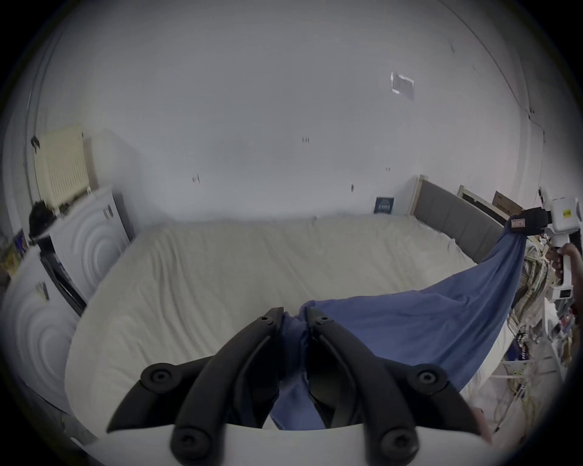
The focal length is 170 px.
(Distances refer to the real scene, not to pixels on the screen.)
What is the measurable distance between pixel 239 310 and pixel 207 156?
80.8cm

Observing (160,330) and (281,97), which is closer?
(160,330)

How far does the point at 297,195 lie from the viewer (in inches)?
40.91

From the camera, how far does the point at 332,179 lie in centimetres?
101.9

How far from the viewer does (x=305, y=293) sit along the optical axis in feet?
1.836

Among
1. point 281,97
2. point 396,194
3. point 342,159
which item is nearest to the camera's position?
point 281,97

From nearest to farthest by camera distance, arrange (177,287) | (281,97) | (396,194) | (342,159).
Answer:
1. (177,287)
2. (281,97)
3. (342,159)
4. (396,194)

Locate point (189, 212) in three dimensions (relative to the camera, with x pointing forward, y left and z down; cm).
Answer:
(97.2, 64.6, -13.2)

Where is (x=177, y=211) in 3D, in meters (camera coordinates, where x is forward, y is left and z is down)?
(0.949, 0.731, -0.143)

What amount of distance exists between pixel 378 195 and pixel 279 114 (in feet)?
2.809

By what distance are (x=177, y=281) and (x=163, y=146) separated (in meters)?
0.769

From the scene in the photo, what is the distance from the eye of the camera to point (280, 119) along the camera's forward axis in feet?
2.596

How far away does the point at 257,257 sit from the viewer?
0.704 m

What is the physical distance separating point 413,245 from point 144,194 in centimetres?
166.2

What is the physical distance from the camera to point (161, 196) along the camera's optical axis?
2.878ft

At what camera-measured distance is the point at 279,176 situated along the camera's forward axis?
0.957m

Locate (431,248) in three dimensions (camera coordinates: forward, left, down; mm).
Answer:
(766, -785, 81)

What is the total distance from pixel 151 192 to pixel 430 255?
167.3 centimetres

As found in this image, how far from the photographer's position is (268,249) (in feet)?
2.481

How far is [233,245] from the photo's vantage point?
76.4 cm

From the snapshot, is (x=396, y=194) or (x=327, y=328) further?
(x=396, y=194)

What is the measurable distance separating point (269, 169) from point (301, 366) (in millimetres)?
961

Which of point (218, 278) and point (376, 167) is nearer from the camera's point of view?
point (218, 278)
